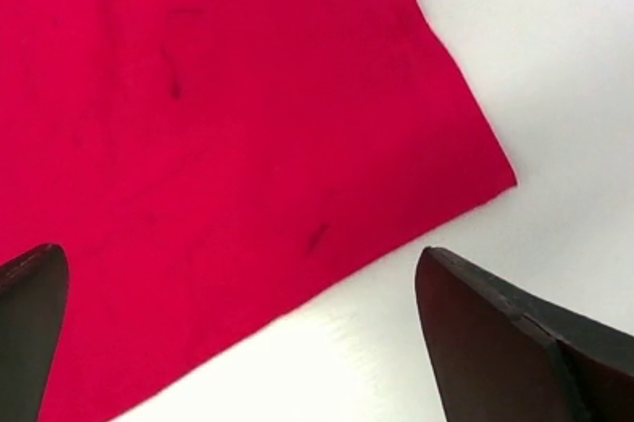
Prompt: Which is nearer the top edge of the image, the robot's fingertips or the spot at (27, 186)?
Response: The spot at (27, 186) is nearer the top of the image than the robot's fingertips.

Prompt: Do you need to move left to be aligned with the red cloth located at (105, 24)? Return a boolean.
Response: true

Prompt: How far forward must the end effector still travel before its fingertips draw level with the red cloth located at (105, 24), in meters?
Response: Around 0.217 m forward.

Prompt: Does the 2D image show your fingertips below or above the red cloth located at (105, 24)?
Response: The fingertips appear below the red cloth located at (105, 24) in the 2D image.

